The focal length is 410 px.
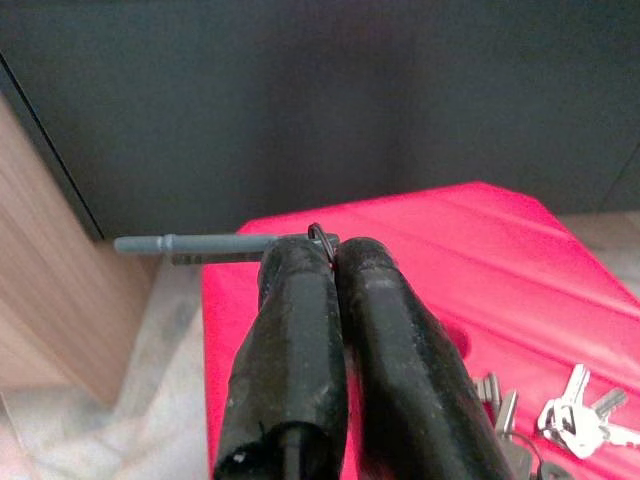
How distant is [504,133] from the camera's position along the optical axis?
503 millimetres

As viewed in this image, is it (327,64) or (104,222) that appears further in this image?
(104,222)

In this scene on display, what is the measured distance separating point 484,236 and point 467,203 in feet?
0.115

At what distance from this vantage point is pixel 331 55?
427 mm

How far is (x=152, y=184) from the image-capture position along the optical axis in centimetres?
52.8

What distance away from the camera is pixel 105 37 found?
15.89 inches

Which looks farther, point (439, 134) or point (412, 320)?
point (439, 134)

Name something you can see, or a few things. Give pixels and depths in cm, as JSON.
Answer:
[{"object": "stool", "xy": [420, 241], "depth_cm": 27.6}, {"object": "grey key", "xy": [215, 245], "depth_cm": 11.2}]

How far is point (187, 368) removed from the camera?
696mm

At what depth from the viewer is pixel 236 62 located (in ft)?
1.402

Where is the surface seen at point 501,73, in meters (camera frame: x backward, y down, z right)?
(-0.450, -0.183, 0.206)

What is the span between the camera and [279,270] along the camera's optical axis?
0.078 metres

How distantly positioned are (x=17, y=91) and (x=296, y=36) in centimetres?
31.0

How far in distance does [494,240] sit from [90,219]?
0.528m

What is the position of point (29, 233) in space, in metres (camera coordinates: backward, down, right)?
(-0.480, -0.003, -0.346)

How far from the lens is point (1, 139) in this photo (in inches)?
17.53

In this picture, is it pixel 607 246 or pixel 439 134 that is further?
pixel 607 246

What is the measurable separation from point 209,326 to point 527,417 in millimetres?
171
